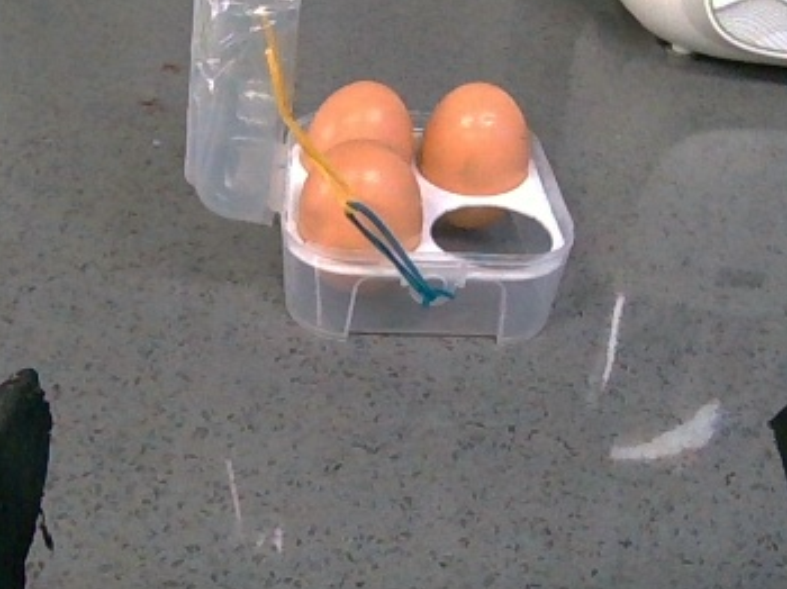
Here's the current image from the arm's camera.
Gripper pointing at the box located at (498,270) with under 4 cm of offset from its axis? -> nope
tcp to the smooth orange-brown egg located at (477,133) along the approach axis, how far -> roughly 21.7 cm
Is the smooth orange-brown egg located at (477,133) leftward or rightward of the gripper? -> right
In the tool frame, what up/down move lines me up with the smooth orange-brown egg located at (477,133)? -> down by 6.6 cm
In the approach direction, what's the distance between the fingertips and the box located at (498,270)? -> roughly 16.4 cm
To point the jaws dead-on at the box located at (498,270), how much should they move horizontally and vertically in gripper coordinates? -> right by 4.4 cm, then down by 9.0 cm
